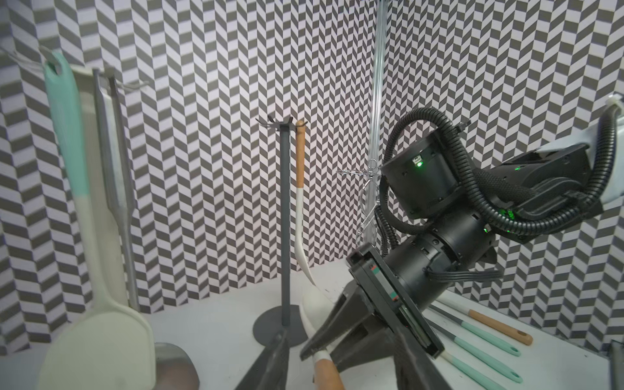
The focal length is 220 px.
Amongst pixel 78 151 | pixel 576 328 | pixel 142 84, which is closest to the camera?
pixel 78 151

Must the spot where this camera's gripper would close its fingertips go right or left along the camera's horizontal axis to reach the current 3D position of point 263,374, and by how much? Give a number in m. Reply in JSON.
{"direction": "left", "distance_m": 0.024}

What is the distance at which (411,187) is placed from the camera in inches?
7.80

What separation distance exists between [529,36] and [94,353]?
0.983 m

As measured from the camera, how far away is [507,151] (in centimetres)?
60.6

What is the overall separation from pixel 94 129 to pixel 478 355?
0.643m

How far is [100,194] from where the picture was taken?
0.229 metres

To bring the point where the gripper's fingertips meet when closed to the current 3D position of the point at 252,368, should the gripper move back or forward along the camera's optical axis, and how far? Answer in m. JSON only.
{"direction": "back", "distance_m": 0.024}

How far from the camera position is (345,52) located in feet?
2.585

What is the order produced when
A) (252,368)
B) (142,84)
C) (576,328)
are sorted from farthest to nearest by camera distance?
(576,328)
(142,84)
(252,368)

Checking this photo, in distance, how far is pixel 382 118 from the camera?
901 mm

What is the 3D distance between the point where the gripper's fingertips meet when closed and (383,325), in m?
0.103

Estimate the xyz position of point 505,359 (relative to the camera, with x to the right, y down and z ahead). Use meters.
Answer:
(0.329, 0.264, 0.412)

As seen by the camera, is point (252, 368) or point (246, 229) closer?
point (252, 368)

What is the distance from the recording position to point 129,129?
1.488 feet

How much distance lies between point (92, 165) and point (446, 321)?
649 mm

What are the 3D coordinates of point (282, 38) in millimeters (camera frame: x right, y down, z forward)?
(-142, -467, 634)

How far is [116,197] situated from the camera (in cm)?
22.9

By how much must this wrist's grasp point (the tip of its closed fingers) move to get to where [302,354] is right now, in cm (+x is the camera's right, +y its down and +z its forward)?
(-2.6, 6.9, 9.8)

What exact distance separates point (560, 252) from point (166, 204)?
964 mm

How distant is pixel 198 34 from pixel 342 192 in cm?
60.2

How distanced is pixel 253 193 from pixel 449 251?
0.564 m

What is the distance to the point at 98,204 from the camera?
9.01 inches

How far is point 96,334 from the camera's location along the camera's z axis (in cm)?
23.7

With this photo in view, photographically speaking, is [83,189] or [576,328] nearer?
[83,189]

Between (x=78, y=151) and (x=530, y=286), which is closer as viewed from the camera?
(x=78, y=151)

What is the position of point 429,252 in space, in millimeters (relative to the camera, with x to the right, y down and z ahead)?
(86, 35, 194)
